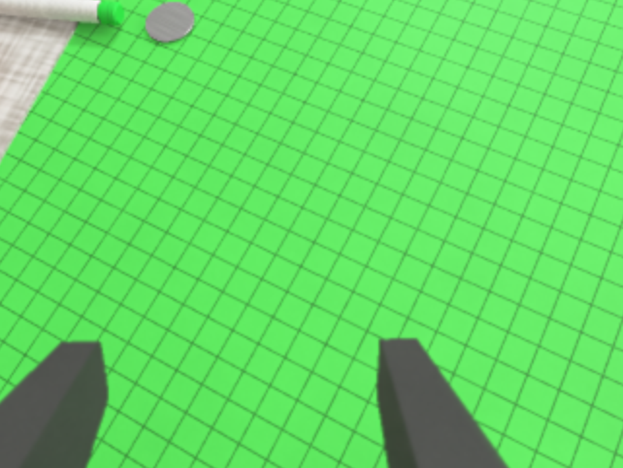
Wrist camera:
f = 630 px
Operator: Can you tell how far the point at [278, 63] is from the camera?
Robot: 0.282 metres
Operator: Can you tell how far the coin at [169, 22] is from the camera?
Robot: 0.293 metres
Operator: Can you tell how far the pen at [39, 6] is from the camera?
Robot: 0.291 metres
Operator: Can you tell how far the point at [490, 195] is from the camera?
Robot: 0.250 metres
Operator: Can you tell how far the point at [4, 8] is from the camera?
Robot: 0.295 metres
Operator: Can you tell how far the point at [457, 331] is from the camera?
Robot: 0.231 metres
